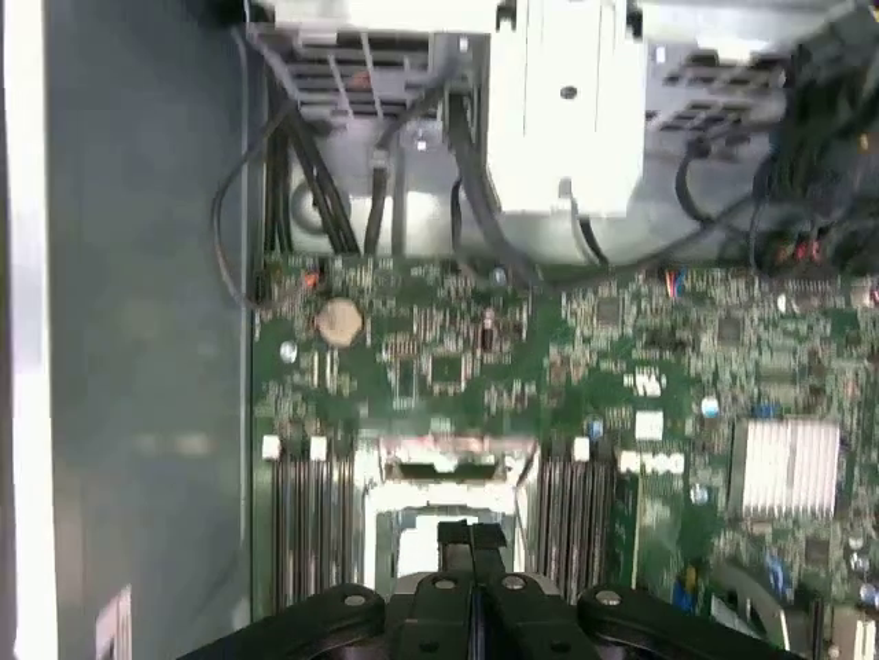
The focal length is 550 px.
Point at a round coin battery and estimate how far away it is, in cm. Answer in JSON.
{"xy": [339, 321], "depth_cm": 24.4}
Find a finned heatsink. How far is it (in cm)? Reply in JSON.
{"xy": [787, 468], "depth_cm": 25.0}
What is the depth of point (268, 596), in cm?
25.6
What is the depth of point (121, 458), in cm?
14.2
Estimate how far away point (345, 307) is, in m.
0.24
